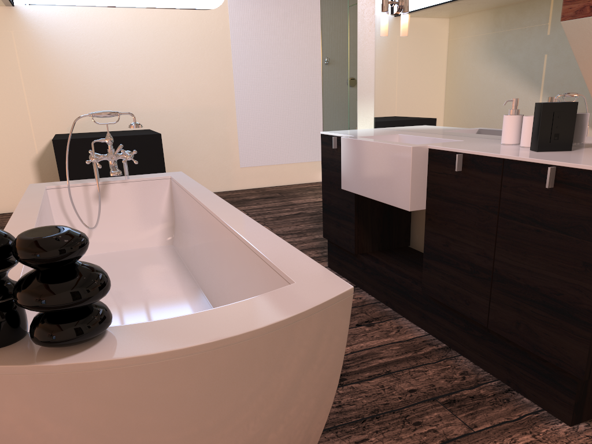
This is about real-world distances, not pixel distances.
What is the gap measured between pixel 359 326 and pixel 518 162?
3.60 feet

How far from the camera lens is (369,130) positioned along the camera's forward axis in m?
2.93

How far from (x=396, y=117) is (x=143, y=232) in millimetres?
1545

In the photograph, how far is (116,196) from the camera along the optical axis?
8.96 feet

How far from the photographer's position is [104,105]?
526 centimetres

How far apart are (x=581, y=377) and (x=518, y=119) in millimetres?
970

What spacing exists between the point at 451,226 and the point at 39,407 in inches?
62.4

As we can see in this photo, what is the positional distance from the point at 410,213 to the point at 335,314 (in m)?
1.90

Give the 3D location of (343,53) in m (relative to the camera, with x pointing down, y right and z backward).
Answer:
(-2.04, 0.51, -5.52)

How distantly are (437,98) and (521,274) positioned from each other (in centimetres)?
116

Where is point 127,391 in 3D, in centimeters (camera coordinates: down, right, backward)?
(26, -29, -89)

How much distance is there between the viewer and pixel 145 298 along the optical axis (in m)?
2.08

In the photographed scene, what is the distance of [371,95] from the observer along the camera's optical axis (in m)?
3.13

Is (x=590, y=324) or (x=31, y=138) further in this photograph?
(x=31, y=138)

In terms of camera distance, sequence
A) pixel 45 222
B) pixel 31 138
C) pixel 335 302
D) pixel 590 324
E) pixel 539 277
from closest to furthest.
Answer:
pixel 335 302
pixel 590 324
pixel 539 277
pixel 45 222
pixel 31 138

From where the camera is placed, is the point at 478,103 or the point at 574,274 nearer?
the point at 574,274

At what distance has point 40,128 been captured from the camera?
5.09m

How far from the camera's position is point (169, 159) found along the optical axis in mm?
5641

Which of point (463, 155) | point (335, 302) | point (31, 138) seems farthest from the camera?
point (31, 138)

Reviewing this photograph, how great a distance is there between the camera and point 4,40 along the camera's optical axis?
15.7ft

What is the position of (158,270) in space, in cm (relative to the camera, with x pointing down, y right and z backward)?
(13, -64, -241)

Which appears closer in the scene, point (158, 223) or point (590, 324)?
point (590, 324)

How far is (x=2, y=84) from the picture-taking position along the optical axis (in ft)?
16.0
